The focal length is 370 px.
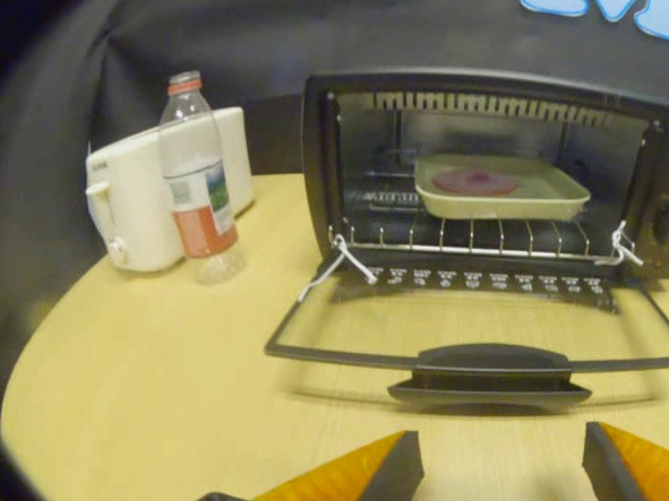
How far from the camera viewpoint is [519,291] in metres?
0.272

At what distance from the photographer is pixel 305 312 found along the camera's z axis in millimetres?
312

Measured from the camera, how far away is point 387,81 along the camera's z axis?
0.780ft

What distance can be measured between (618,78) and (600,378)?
54.1 cm

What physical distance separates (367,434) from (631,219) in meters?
0.280

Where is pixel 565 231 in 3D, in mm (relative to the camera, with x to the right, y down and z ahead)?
(200, -22, 271)

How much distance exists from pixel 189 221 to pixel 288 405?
21.8 cm

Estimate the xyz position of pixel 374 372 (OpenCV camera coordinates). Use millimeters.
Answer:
(23, 96, 240)

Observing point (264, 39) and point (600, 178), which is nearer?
point (600, 178)

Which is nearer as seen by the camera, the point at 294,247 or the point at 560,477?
the point at 560,477

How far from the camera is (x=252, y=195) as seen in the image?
547 mm

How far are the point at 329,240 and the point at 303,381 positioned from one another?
144mm

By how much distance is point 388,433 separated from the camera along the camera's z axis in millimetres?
193

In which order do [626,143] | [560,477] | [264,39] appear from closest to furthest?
[560,477] < [626,143] < [264,39]

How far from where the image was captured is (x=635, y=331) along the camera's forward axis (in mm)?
205

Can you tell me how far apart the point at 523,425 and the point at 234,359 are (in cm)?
22.0

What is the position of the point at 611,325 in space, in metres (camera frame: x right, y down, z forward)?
(0.217, 0.069, 0.221)

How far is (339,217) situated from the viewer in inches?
12.68

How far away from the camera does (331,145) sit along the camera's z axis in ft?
0.935

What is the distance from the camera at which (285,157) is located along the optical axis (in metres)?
0.659

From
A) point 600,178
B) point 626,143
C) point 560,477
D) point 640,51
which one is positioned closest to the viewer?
point 560,477

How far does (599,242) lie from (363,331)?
224 mm
